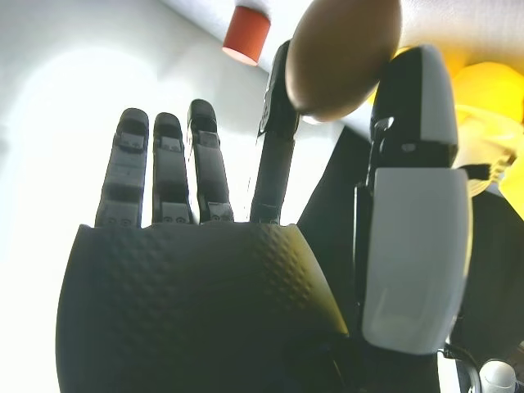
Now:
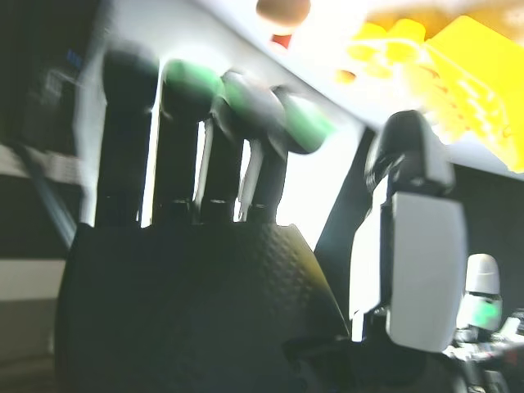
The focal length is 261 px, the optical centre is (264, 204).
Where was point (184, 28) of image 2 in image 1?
[71, 11]
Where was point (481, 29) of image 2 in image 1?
out of view
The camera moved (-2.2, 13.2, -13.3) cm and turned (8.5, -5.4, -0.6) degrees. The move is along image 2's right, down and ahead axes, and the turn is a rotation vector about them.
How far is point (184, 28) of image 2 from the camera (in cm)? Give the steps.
Same point in image 1: (71, 11)
Lens distortion: too large to triangulate
Depth ≈ 38.0 cm
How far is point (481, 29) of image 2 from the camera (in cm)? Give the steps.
Same point in image 1: out of view, so can't triangulate
Depth ≈ 20.8 cm
